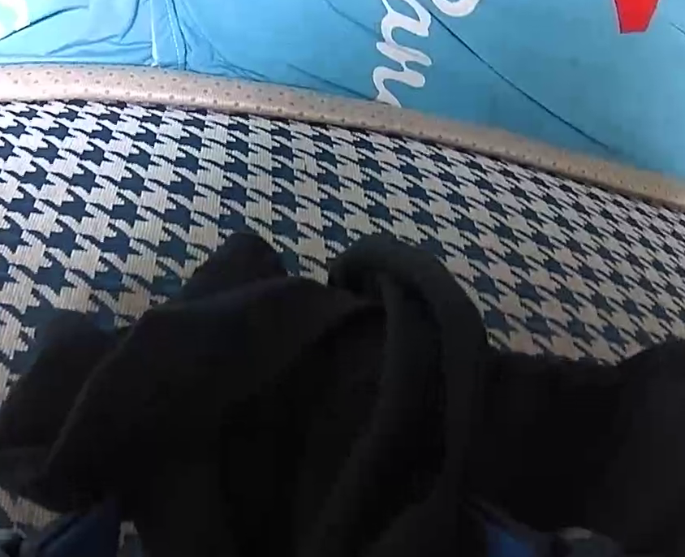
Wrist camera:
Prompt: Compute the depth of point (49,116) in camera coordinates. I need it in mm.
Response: The camera is 311 mm from point (49,116).

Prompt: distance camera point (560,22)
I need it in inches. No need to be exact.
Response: Around 16 in.

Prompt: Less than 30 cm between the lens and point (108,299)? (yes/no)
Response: yes

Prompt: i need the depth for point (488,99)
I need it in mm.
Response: Close to 409 mm.

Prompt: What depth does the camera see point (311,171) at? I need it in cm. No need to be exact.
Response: Around 32 cm.

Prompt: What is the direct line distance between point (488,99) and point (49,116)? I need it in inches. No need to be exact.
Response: About 11 in, straight-line.

